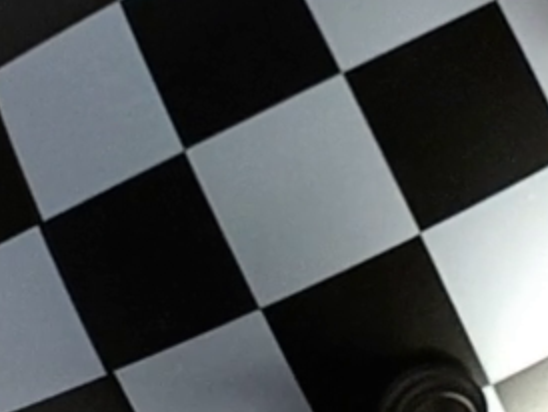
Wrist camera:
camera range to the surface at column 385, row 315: 119 millimeters
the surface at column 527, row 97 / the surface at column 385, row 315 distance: 47 millimeters
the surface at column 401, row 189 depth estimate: 117 millimeters
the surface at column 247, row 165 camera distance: 120 millimeters
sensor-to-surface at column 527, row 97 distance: 113 millimeters
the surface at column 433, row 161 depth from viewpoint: 116 millimeters
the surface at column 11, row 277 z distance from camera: 127 millimeters
